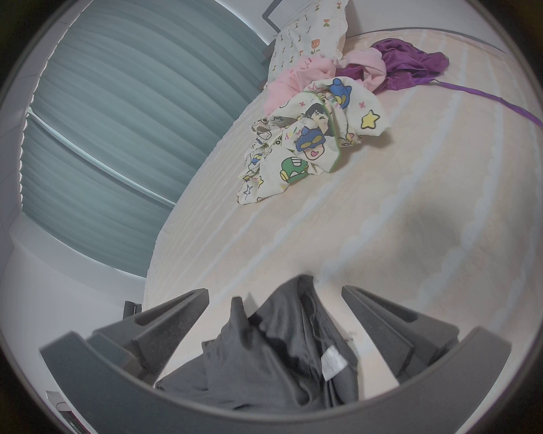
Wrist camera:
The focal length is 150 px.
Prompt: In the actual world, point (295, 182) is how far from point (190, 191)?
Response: 84.5cm.

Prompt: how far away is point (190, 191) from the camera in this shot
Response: 85.5cm.

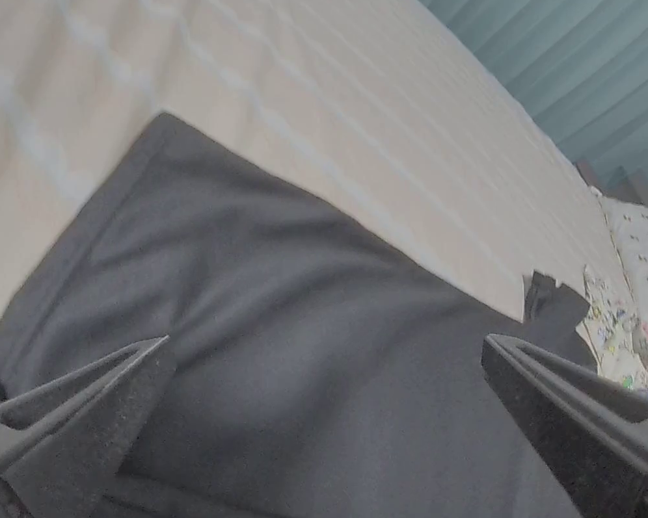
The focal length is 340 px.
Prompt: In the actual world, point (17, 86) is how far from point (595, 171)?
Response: 209.7cm.

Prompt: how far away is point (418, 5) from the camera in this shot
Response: 81.9cm.

